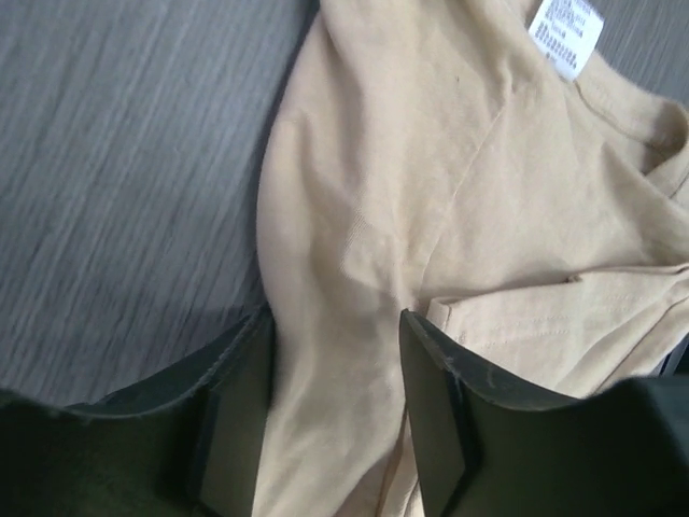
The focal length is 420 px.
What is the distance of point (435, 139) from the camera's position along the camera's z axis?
0.503ft

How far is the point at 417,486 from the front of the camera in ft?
0.501

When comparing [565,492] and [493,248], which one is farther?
[493,248]

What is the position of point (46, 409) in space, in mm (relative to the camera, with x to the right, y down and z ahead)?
(-30, 15, 42)

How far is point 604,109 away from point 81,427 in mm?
242

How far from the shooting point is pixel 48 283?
121 mm

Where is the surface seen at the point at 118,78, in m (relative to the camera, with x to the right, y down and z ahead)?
(-0.064, -0.052, 0.118)

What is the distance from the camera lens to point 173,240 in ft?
0.436

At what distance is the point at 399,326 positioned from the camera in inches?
6.06

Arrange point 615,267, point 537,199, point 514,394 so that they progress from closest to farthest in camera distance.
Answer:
point 514,394 → point 537,199 → point 615,267

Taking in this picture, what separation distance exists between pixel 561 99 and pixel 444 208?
7.0 centimetres

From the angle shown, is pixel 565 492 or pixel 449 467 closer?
pixel 565 492

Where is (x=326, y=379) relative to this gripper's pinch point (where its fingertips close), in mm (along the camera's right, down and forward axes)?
(-4, 26, 8)

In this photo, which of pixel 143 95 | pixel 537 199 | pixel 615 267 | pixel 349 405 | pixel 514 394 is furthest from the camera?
pixel 615 267

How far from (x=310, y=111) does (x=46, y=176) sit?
0.255 feet

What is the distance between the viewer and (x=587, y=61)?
19.3 cm

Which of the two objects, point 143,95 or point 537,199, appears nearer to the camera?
point 143,95

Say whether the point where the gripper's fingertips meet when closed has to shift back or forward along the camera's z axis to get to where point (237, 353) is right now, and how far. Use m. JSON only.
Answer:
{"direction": "back", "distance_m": 0.042}

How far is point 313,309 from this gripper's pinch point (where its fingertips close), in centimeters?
0.8

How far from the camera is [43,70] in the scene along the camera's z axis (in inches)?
4.36

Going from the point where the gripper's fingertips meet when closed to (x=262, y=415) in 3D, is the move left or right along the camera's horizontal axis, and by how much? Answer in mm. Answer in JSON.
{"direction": "left", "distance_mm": 24}

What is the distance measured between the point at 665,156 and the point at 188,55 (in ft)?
0.787

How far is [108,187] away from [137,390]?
0.244ft

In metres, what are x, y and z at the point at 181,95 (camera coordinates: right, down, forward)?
(-0.049, -0.050, 0.126)

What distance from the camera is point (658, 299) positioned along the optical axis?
0.234 meters

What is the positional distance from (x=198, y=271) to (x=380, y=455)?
3.89 inches

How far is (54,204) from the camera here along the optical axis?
11.7 cm
